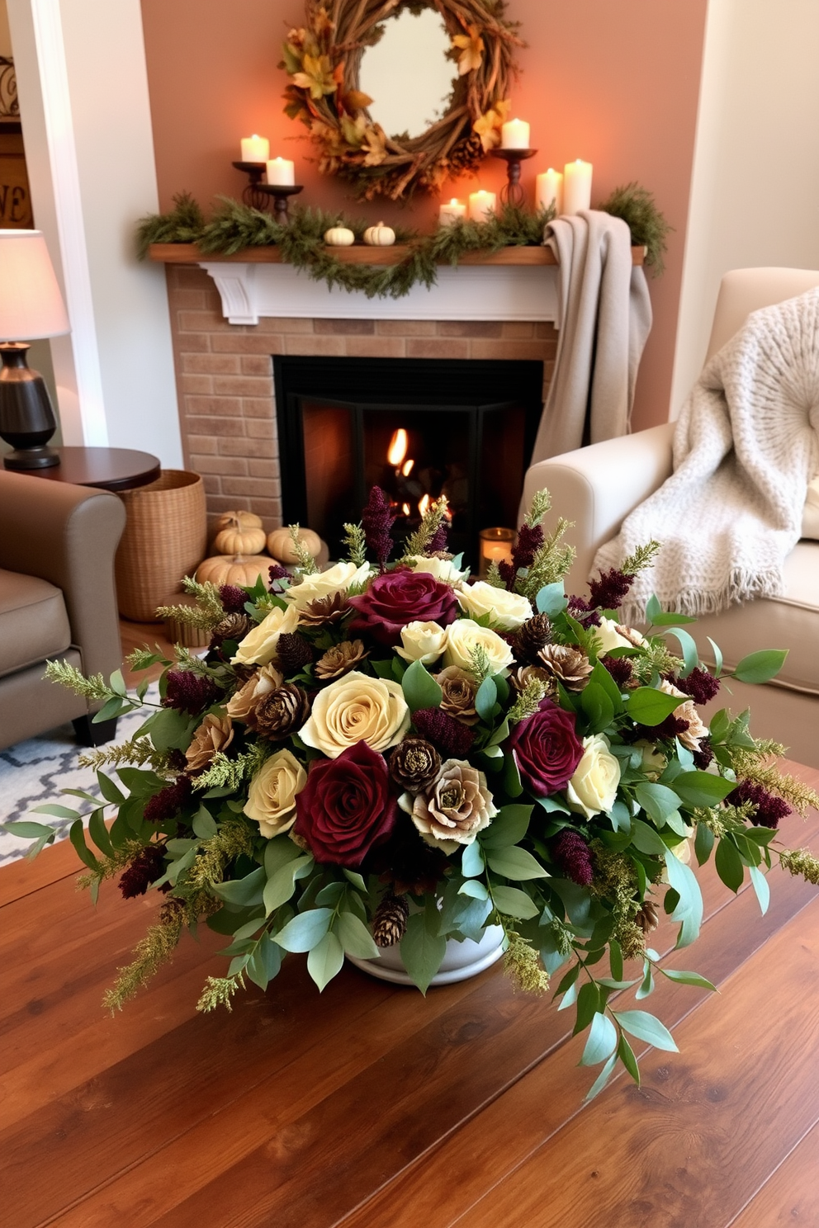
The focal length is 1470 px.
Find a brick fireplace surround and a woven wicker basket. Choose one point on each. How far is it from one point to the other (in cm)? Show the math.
Brick fireplace surround: pixel (248, 376), depth ≈ 482.8 cm
Woven wicker basket: pixel (160, 541), depth ≈ 447.9 cm
Difference in the image plane ≈ 60.9 cm
Depth difference = 482.8 - 447.9 = 34.9 cm
Distance = sqrt(difference in the image plane^2 + depth difference^2) = sqrt(60.9^2 + 34.9^2) = 70.2 cm
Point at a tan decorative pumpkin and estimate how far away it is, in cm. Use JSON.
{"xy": [234, 569], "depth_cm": 440.2}
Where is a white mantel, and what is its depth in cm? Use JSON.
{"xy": [420, 302], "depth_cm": 455.7}
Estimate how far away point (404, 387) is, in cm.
472.9
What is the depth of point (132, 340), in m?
4.750
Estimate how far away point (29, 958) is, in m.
2.488
